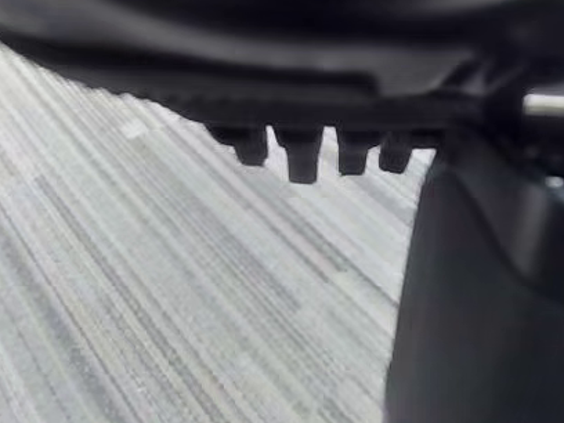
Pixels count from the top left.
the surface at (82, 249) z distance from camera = 54 centimetres
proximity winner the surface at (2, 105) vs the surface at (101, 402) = the surface at (101, 402)
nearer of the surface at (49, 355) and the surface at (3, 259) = the surface at (49, 355)
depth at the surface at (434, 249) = 5 centimetres
